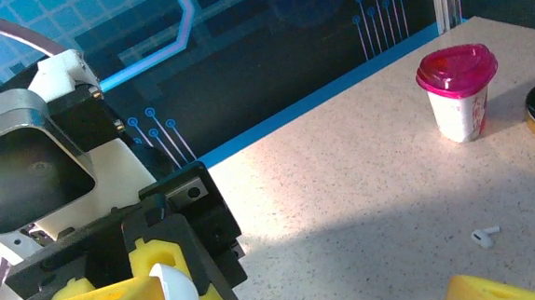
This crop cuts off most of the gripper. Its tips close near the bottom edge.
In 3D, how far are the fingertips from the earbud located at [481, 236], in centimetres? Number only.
35.2
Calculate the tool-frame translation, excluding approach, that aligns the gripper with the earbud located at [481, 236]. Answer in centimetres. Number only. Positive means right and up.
[19.0, -17.0]
